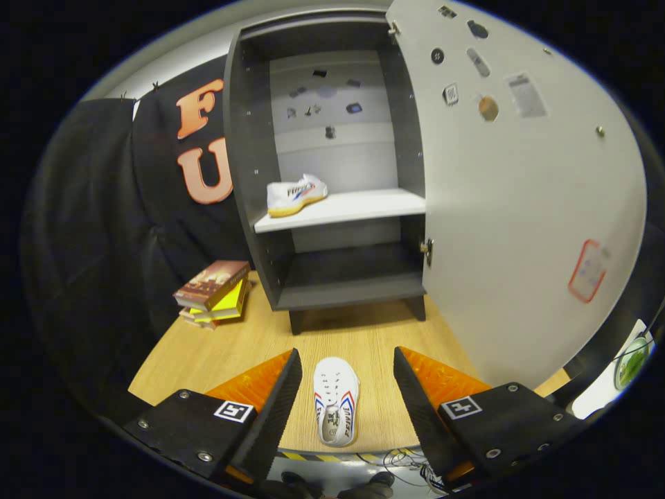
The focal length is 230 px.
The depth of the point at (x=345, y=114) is 53.0 cm.
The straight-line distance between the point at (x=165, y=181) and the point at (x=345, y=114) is 81.1 cm.
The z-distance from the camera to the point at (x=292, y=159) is 59.0 cm.
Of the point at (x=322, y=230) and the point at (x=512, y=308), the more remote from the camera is the point at (x=322, y=230).
